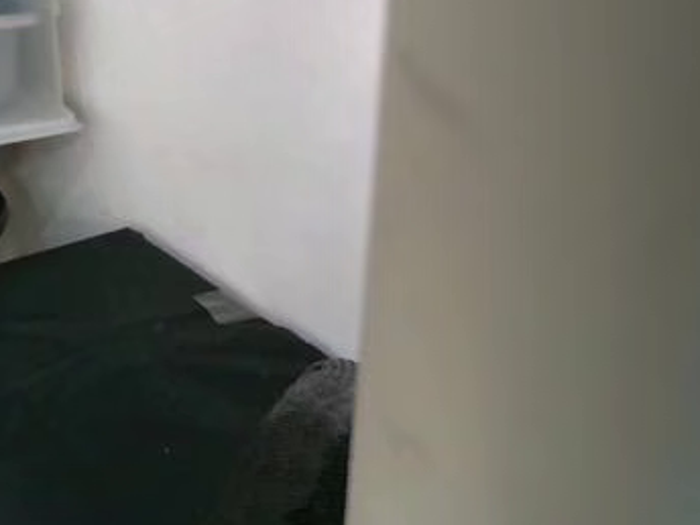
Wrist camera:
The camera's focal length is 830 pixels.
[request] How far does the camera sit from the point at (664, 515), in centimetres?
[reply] About 5.3 centimetres.
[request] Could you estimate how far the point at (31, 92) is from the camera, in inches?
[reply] Somewhere near 30.6 inches.
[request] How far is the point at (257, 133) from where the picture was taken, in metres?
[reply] About 0.661 metres.
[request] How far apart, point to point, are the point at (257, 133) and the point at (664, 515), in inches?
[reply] Around 24.6 inches.
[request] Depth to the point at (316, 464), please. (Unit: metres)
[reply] Maybe 0.075 metres.
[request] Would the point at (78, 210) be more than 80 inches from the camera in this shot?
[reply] No
